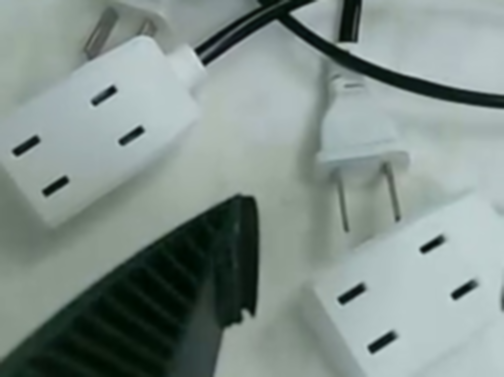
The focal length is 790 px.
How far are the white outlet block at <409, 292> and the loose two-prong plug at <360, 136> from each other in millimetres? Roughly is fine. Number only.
43
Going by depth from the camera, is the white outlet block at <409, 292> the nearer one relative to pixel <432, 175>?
Yes
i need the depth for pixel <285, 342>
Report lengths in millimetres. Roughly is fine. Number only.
199
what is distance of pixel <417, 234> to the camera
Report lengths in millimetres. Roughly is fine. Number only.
181
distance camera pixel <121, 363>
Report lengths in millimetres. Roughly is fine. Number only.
96
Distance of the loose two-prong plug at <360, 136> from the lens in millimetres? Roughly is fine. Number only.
198
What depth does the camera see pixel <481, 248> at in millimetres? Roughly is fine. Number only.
179
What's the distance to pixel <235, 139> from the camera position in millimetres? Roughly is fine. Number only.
215
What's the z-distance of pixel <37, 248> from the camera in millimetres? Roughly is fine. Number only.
215
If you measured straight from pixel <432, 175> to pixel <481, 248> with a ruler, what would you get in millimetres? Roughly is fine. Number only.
31
